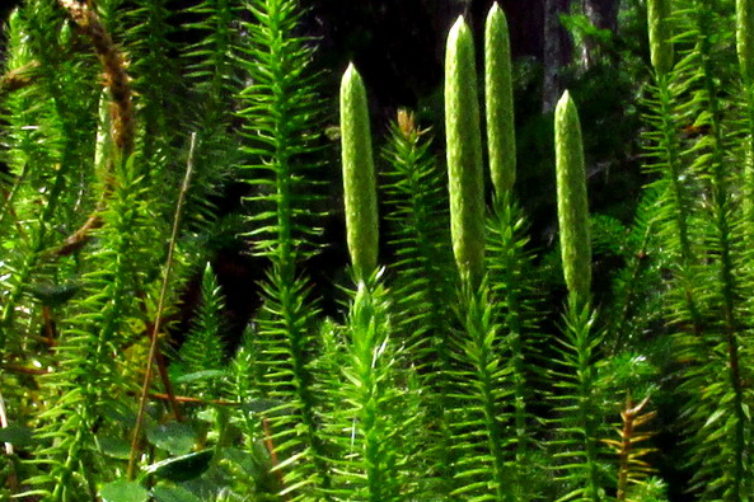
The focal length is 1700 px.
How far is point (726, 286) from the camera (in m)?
0.228
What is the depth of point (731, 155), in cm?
23.4
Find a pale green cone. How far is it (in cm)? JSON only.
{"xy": [463, 154], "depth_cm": 20.2}
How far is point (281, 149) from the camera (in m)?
0.218
